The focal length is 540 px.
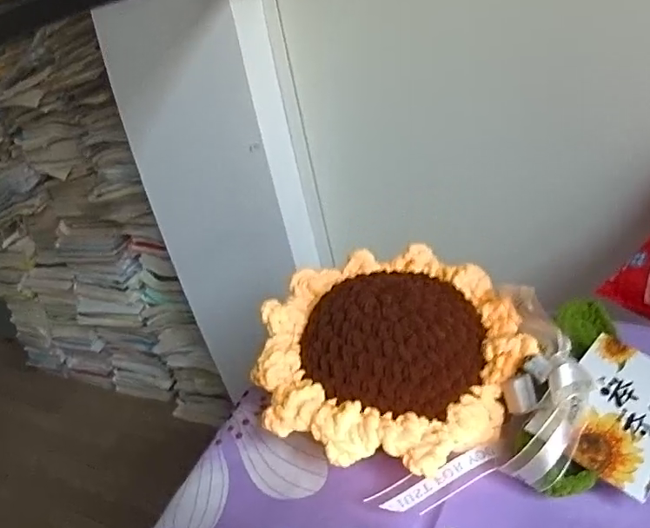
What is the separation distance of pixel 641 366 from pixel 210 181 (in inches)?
22.58

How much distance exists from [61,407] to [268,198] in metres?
1.044

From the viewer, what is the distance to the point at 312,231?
2.499 ft

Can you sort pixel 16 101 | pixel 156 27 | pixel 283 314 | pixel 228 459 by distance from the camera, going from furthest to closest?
pixel 16 101 > pixel 156 27 > pixel 283 314 > pixel 228 459

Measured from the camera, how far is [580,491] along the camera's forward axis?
0.270m

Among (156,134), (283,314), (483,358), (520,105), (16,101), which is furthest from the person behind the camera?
(16,101)

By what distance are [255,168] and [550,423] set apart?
1.653ft

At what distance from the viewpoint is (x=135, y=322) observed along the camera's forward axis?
3.731 ft

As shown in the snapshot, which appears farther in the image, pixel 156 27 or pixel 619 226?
pixel 156 27

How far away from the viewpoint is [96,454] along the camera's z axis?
45.39 inches

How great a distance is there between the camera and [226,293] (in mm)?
830

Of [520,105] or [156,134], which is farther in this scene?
[156,134]

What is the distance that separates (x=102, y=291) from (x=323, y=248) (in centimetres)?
62.2

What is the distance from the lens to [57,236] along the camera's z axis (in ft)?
3.711

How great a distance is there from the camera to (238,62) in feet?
1.981

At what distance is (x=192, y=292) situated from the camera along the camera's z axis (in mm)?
863

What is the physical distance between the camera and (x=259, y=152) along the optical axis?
0.662 m

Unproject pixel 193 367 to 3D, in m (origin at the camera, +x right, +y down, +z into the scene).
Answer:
(-0.284, 0.210, 1.110)

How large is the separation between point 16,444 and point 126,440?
0.406 meters

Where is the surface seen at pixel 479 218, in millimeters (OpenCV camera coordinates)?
(188, -61, 649)

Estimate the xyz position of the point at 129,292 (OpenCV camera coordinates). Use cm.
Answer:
(-41.8, 4.1, 109.5)

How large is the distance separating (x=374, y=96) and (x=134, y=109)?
1.088 ft

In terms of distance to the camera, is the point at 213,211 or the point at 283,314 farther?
the point at 213,211
